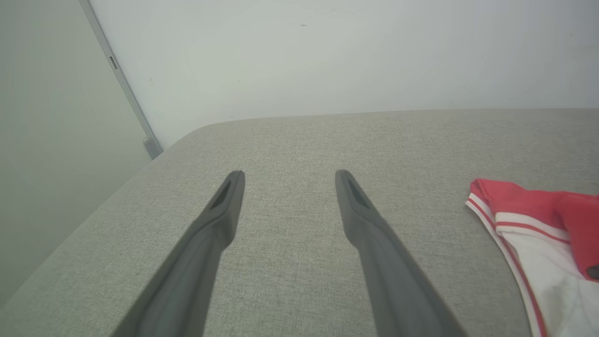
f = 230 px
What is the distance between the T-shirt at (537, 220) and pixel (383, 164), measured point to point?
~15.1 centimeters
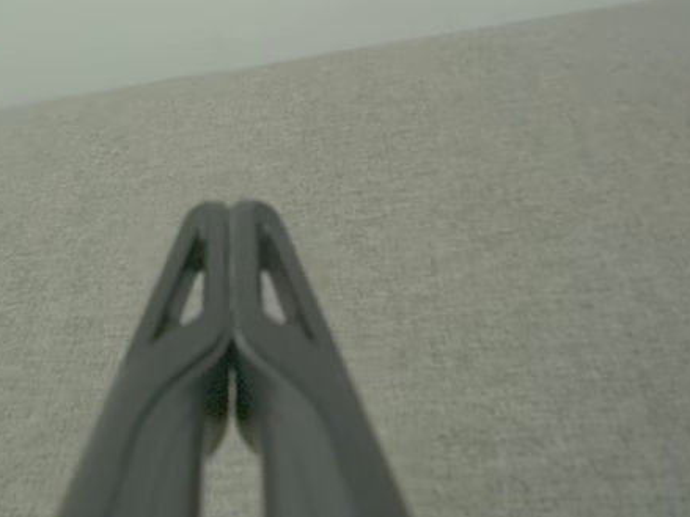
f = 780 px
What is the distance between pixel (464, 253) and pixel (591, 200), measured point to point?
~5.4 centimeters
